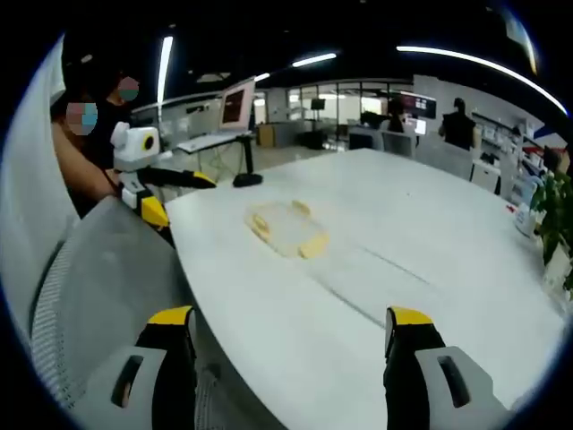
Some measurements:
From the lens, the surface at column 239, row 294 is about 241 millimeters away.
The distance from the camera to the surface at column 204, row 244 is 340 millimeters.
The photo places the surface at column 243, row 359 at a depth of 161 millimeters.
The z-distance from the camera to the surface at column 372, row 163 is 802 millimeters.
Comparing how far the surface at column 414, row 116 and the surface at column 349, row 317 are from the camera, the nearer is the surface at column 349, row 317.
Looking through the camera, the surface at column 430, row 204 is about 442 millimeters away.
